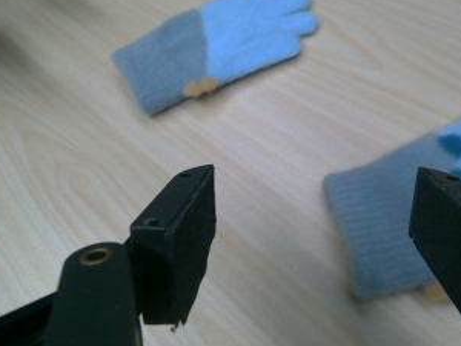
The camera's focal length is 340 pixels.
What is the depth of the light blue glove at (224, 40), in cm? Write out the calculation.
Physical span ≈ 13.3 cm
Endpoints: (130, 85), (309, 1)
Span in the image = √((309 - 130)² + (85 - 1)²) = 198 px
Distance = focal length · physical span / span in the image = 340 · 13.3 / 198 = 22.8 cm
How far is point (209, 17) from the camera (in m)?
0.22
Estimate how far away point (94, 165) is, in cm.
18.8
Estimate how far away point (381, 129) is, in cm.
18.3
